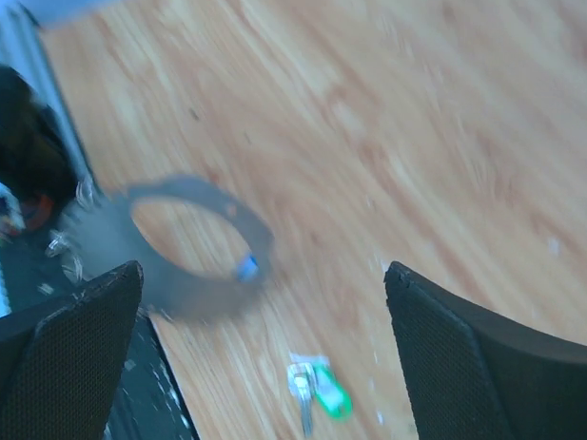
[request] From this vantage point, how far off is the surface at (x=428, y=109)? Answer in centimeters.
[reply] 44.8 cm.
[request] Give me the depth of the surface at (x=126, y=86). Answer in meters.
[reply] 0.496 m.
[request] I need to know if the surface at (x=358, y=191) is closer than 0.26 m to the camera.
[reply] No.
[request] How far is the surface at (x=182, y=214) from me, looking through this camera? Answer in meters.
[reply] 0.420 m.
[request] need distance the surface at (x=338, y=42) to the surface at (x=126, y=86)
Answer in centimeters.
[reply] 26.7 cm.
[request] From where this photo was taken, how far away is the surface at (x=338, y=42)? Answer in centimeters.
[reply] 49.7 cm.
